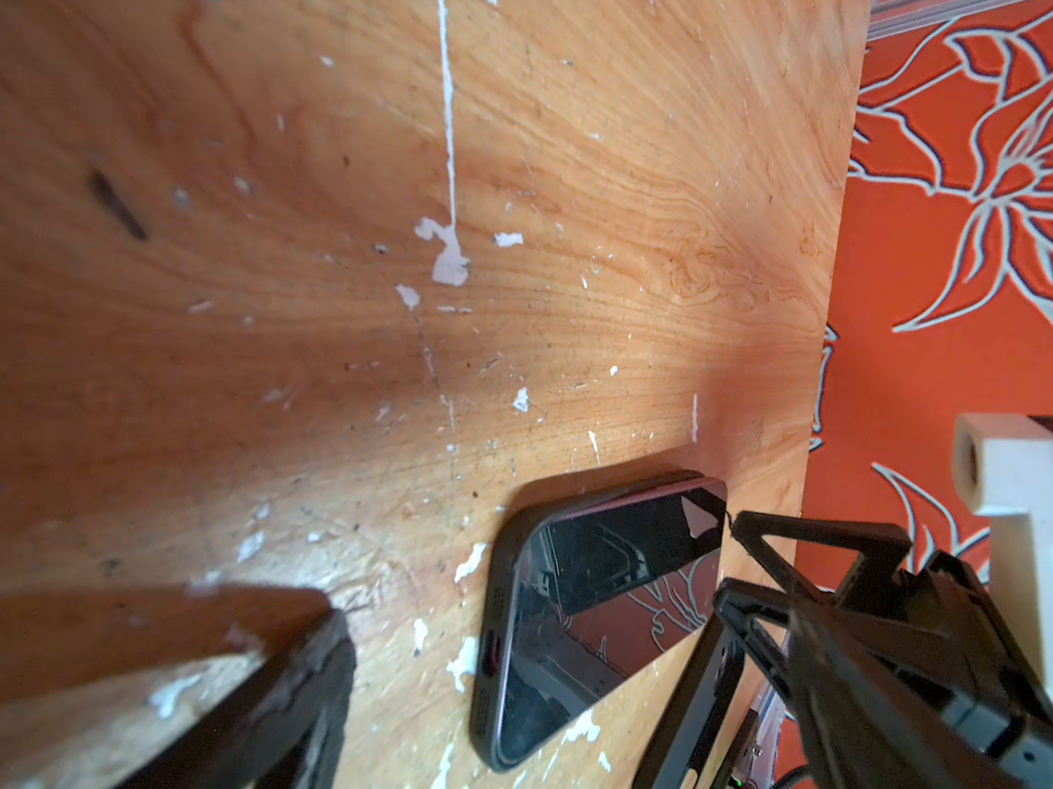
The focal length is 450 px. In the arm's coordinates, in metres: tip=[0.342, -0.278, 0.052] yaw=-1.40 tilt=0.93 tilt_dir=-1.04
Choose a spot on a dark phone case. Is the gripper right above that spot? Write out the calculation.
Dark phone case: at (532, 517)
Where the gripper would land: (442, 567)
Offset right in the image: about 0.029 m
Offset up in the image: about 0.003 m
Image right, in the arm's axes = (cos(yaw), sin(yaw)) = (cos(-1.40), sin(-1.40)) = (0.170, -0.985)
Image up, in the arm's axes = (-sin(yaw), cos(yaw)) = (0.985, 0.170)
Move = offset right * image right + offset up * image up = 0.029 * (0.170, -0.985) + 0.003 * (0.985, 0.170) = (0.008, -0.028) m
Goal = tip + move = (0.342, -0.278) + (0.008, -0.028) = (0.350, -0.306) m
Length of the move = sqrt(0.008^2 + (-0.028)^2) = 0.029 m
Lined up (within 0.02 m)? 0.029 >= 0.02, so no
